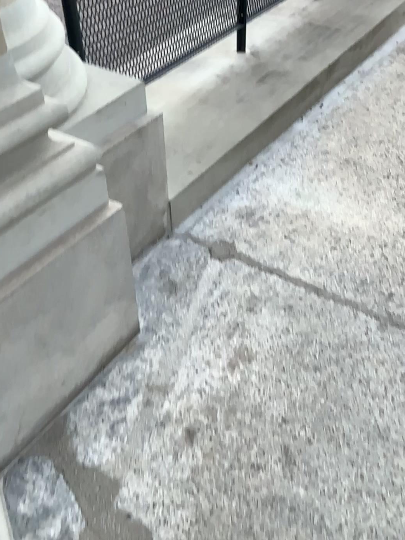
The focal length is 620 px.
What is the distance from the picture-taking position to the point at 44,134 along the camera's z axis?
4.50ft

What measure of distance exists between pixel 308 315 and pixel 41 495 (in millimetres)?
911

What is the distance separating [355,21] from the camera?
133 inches

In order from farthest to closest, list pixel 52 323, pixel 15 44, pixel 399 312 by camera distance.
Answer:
pixel 399 312, pixel 52 323, pixel 15 44

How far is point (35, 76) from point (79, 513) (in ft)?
3.43

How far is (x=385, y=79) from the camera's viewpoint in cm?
318

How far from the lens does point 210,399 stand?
1.71 meters

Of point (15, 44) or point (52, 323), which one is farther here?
point (52, 323)

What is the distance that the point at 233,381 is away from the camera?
5.73 feet

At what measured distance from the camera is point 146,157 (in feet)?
6.34

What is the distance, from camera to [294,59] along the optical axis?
301 centimetres

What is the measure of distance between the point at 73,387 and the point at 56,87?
792 mm

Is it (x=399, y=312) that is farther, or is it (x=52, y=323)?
(x=399, y=312)

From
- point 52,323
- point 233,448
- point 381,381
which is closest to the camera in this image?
point 52,323

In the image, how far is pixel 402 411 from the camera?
1658 mm

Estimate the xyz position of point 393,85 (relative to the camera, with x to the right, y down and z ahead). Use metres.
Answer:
(0.98, -0.95, 3.12)

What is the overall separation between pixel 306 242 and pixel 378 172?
570 millimetres

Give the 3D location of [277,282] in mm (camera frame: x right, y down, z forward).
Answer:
(245, 42, 2037)

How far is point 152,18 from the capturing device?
7.73ft

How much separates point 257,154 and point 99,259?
3.91 feet

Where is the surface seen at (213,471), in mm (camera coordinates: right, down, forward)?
(27, 493, 1549)

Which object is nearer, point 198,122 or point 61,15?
point 61,15

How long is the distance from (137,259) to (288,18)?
2015mm
